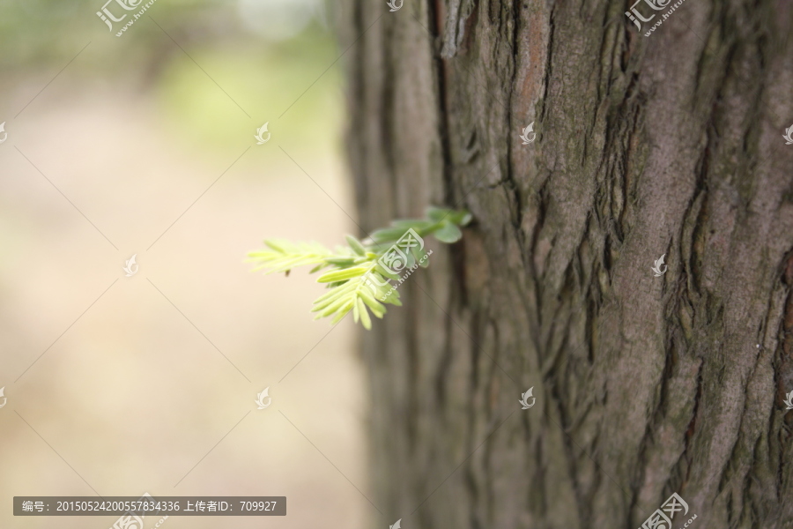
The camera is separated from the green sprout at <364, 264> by 0.150 m.
